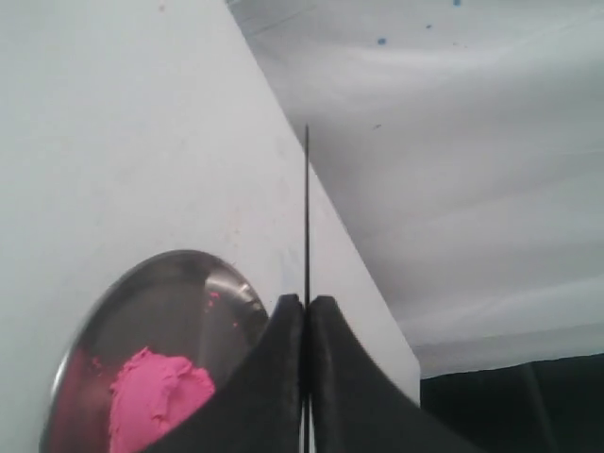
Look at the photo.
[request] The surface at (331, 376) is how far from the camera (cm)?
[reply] 8.0 cm
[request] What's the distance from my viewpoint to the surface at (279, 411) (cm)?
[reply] 6.9 cm
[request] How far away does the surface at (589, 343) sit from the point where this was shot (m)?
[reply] 0.934 m
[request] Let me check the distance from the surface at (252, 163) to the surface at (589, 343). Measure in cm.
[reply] 80.9 cm
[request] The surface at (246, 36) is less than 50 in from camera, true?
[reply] yes
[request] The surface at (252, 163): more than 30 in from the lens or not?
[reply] no
